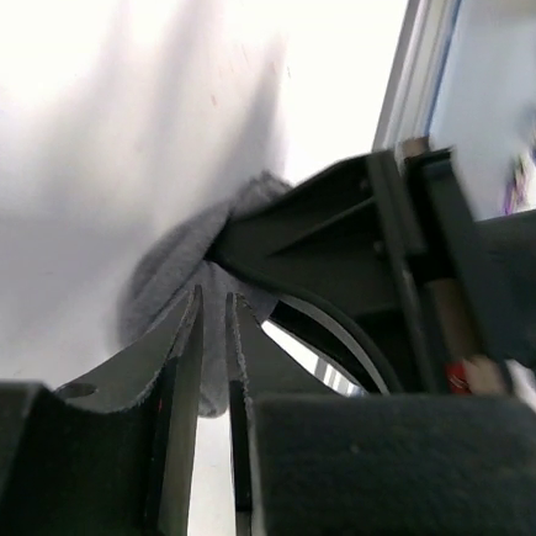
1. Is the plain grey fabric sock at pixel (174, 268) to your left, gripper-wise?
Yes
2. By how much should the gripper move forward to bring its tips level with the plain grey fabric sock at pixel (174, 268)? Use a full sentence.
Depth-wise, along the approach, the plain grey fabric sock at pixel (174, 268) lies in front of the fingers by 37 mm.
